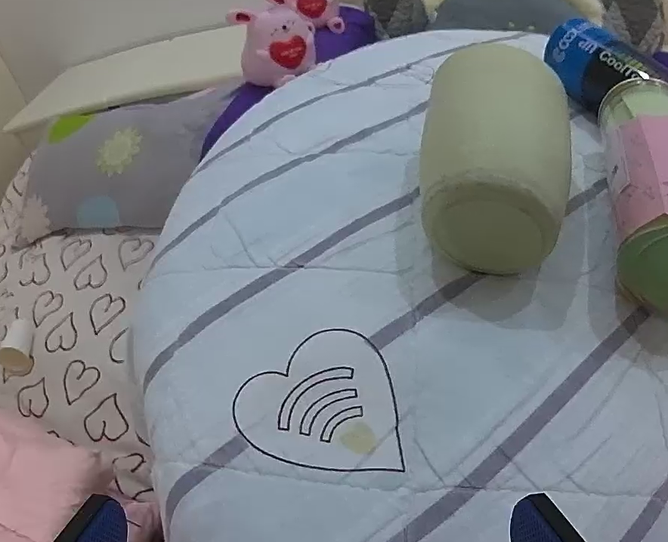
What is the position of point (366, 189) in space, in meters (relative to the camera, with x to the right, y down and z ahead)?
(0.018, -0.045, 0.253)

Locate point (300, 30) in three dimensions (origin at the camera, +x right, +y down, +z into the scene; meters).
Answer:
(-0.044, -0.356, 0.617)

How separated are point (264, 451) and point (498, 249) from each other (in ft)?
0.42

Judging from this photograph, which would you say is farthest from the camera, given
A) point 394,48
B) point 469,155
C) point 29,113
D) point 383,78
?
point 29,113

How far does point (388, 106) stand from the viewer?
312 mm

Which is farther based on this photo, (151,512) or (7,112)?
(7,112)

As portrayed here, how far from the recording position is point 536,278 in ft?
0.67

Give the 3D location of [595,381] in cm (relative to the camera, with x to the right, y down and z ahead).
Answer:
(10.7, 4.0, 16.5)

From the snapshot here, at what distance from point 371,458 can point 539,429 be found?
2.56 inches

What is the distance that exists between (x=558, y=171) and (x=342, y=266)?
10.8 centimetres

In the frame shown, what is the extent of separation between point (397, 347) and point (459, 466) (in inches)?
2.15

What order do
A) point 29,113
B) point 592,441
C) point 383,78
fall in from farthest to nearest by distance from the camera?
point 29,113 > point 383,78 > point 592,441

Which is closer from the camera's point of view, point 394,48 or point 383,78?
point 383,78

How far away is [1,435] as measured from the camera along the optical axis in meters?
0.45

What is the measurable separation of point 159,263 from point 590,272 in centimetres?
22.5

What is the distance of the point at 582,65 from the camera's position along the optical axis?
10.81 inches

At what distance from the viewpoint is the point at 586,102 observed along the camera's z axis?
292 millimetres

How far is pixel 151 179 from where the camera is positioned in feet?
2.88

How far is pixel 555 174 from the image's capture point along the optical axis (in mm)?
179

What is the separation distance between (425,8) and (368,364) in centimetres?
86.1

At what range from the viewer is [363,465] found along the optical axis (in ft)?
0.51

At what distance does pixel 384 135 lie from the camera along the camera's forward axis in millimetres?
288

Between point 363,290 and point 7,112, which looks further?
point 7,112
